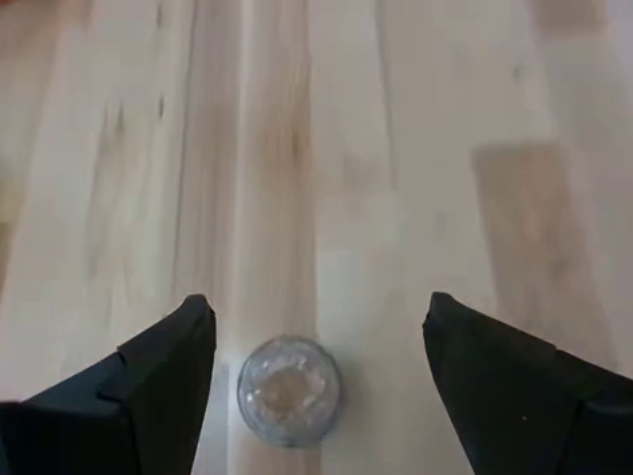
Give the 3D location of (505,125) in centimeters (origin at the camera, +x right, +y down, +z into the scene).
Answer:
(10.7, -6.5, 25.9)

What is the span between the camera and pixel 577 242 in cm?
23.3

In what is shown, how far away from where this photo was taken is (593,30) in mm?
281

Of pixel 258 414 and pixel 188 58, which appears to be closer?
pixel 258 414

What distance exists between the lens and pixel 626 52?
27.4 cm

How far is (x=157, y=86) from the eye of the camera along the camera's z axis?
0.912ft

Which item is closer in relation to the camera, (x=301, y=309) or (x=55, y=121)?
(x=301, y=309)

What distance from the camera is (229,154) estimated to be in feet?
0.84

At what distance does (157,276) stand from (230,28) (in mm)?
178

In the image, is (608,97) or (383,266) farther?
(608,97)

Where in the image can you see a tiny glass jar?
(291,391)

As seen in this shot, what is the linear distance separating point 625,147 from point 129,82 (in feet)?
0.98

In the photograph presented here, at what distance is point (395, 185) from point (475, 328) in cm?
16.8

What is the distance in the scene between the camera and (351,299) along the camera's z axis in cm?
22.5

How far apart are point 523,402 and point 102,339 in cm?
21.0

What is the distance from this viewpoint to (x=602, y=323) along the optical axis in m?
0.22

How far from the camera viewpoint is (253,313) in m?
0.22

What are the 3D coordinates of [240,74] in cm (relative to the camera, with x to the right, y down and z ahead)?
(-5.0, -10.6, 27.9)
